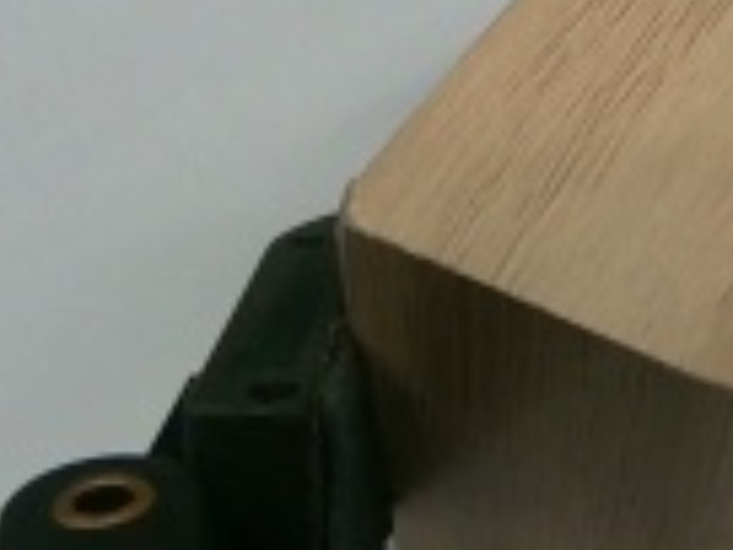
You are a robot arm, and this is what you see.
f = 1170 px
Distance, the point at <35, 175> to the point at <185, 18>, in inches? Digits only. 2.1
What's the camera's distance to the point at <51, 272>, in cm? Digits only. 22.8
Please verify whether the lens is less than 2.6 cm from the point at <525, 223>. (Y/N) N
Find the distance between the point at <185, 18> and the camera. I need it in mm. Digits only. 270
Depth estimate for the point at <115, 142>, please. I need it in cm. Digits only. 24.8
